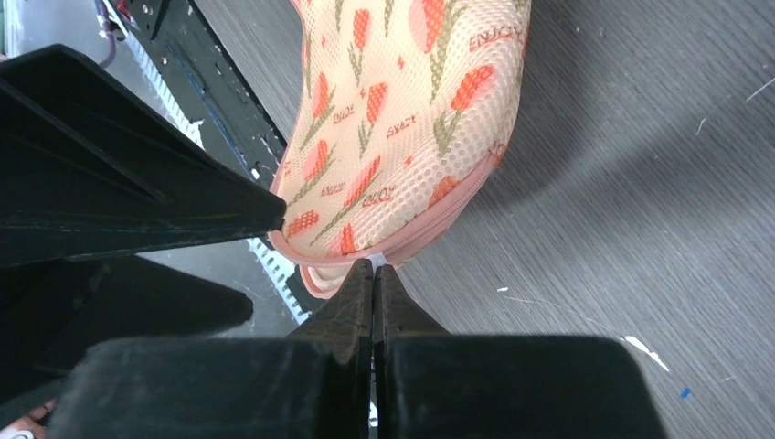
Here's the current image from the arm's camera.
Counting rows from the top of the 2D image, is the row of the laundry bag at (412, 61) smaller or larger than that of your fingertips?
smaller
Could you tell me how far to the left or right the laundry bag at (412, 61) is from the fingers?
17 mm to the right
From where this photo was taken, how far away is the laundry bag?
186 mm
